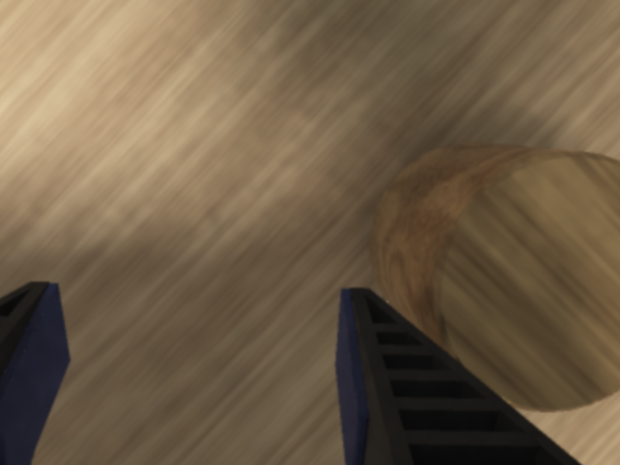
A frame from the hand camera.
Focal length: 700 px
Measured from the camera, the surface at x=15, y=185 is 12 cm away.
The camera sees the surface at x=182, y=143 at a depth of 12 cm.
Checking the surface at x=486, y=63 against the cylinder @ x=533, y=268, the one with less depth is the cylinder @ x=533, y=268.
From the surface at x=15, y=185 to the cylinder @ x=533, y=268 it is 8 cm.
The surface at x=172, y=95 and the surface at x=42, y=42 are 2 cm apart.
Seen from the camera, the surface at x=280, y=423 lies at a depth of 13 cm.
From the viewpoint of this photo, the surface at x=578, y=109 is 13 cm away.
